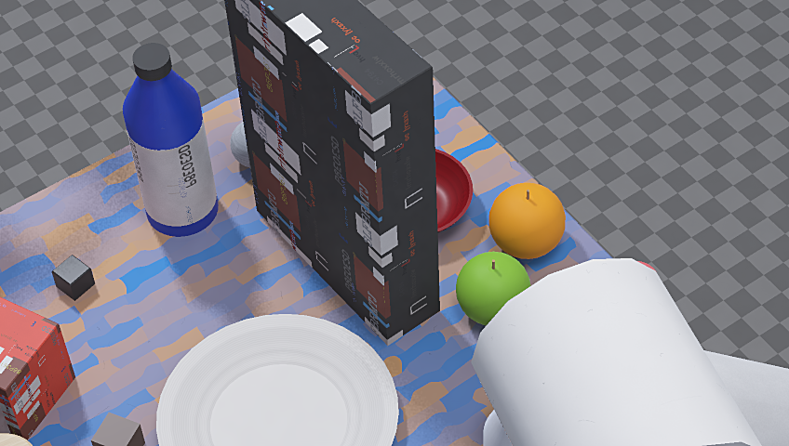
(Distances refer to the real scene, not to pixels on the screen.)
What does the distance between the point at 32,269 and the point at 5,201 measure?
3.125ft

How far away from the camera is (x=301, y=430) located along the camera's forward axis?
4.802ft

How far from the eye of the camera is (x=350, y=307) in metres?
1.541

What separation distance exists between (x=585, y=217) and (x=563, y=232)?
907mm

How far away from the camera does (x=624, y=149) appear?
99.22 inches

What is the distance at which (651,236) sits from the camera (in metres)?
2.424

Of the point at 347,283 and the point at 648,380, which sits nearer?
the point at 648,380

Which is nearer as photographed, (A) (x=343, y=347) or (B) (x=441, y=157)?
(A) (x=343, y=347)

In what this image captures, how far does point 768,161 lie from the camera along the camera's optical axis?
249.7cm

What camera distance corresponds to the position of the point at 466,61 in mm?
2634

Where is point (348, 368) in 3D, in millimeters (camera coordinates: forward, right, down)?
(1491, -38, 119)

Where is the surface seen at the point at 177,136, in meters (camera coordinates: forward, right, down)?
(1.496, -0.178, -0.071)

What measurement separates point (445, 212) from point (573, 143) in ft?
3.151

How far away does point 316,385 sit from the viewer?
149.0 cm

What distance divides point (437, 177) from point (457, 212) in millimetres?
48

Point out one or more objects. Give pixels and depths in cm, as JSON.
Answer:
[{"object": "bottle", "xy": [169, 146], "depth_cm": 150.2}]

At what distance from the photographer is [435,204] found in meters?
1.423

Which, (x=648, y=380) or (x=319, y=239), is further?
(x=319, y=239)
